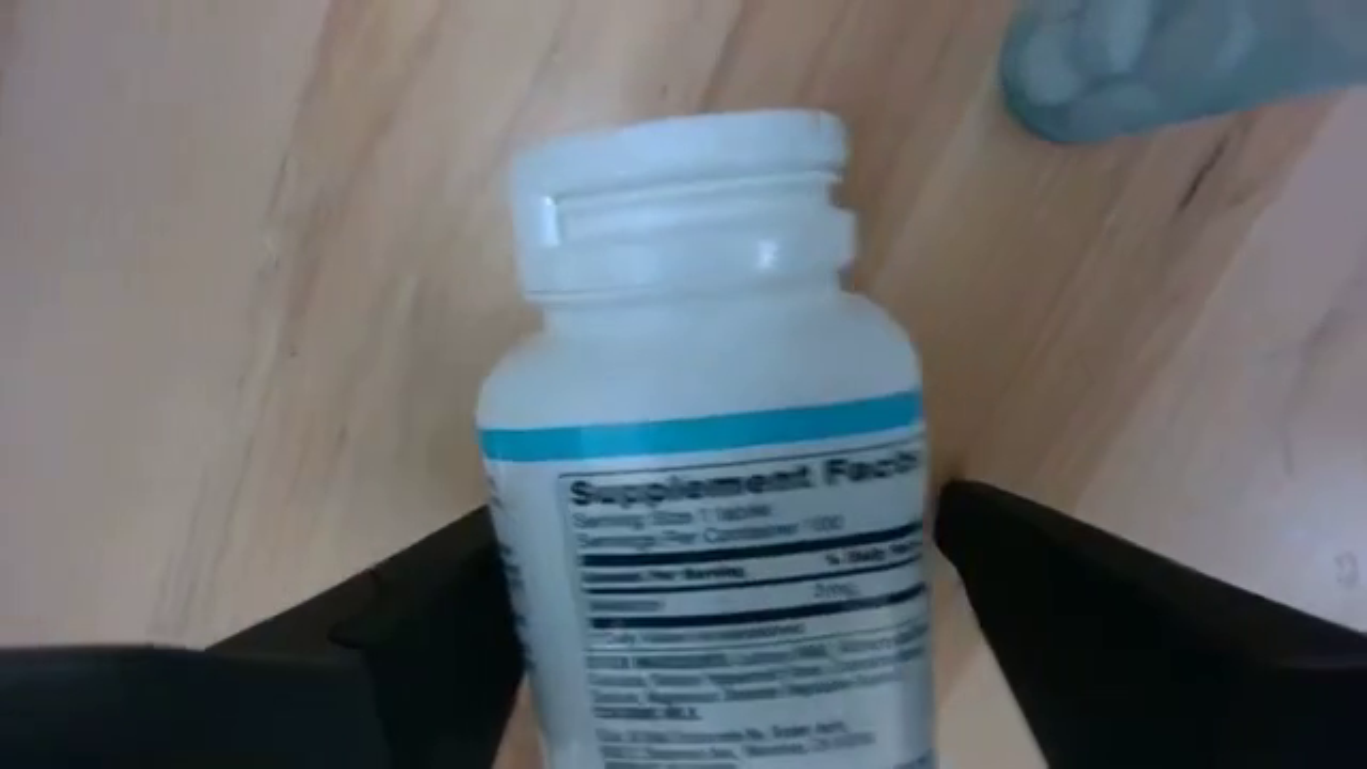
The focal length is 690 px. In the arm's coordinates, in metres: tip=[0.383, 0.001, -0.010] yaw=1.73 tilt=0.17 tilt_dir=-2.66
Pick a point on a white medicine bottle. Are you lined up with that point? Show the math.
White medicine bottle: pixel (705, 492)
Spot straight below the gripper: (753, 513)
Error right in the image ≈ -0.006 m
Error up in the image ≈ 0.015 m
Image right, in the arm's axes = (cos(yaw), sin(yaw)) = (cos(1.73), sin(1.73)) = (-0.159, 0.987)
Image up, in the arm's axes = (-sin(yaw), cos(yaw)) = (-0.987, -0.159)
Move = error right × image right + error up × image up = -0.006 × (-0.159, 0.987) + 0.015 × (-0.987, -0.159) = (-0.014, -0.008) m
New position = tip + move = (0.383, 0.001) + (-0.014, -0.008) = (0.369, -0.007) m
Length of the move = √((-0.014)² + (-0.008)²) = 0.016 m
Lined up (within 0.02 m)? 0.016 < 0.02, so yes
